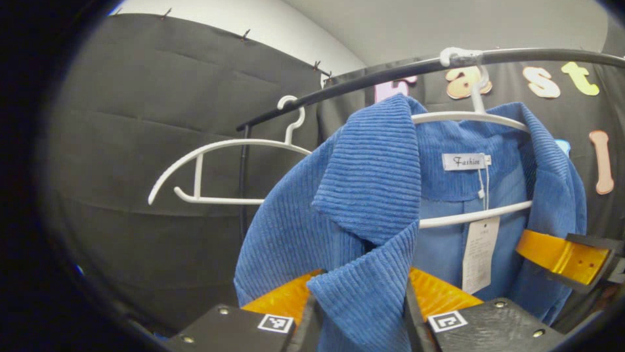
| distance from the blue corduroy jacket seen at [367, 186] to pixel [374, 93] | 117.4 centimeters. |
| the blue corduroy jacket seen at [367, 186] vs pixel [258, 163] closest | The blue corduroy jacket seen at [367, 186]. |
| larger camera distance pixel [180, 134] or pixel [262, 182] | Pixel [262, 182]. |
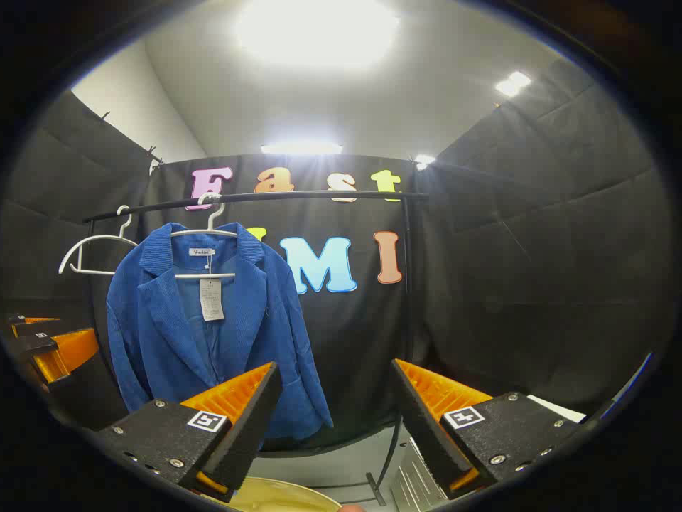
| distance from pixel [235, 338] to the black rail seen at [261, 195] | 30.8 centimeters. |
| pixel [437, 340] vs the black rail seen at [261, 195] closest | The black rail seen at [261, 195]. |
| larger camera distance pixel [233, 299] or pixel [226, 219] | Pixel [226, 219]. |
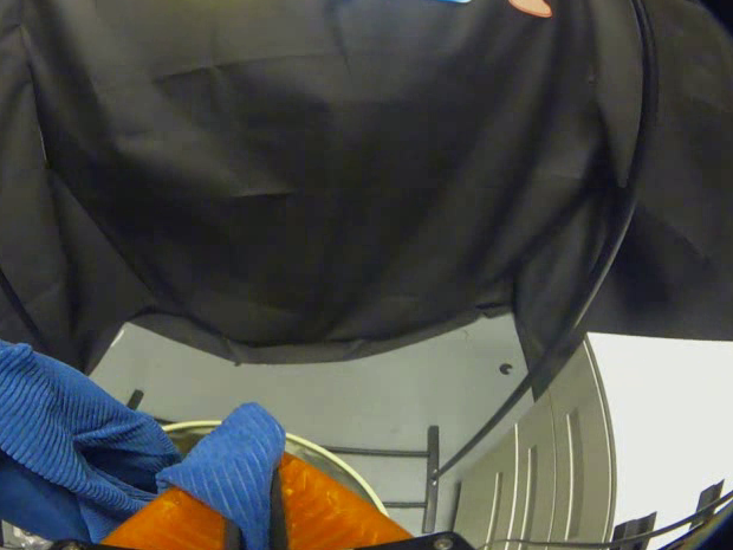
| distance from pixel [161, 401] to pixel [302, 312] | 54.8 centimeters. |
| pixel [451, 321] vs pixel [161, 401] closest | Pixel [161, 401]. |
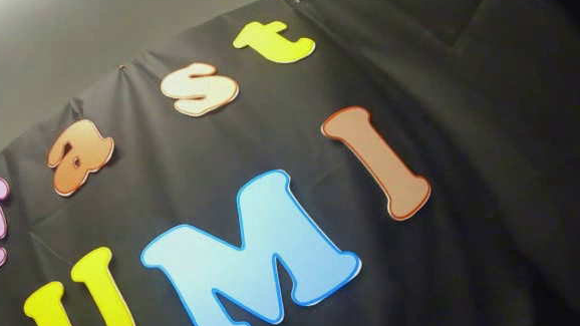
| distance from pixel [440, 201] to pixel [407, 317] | 25.1 centimeters. |
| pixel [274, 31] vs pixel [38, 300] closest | Pixel [38, 300]. |
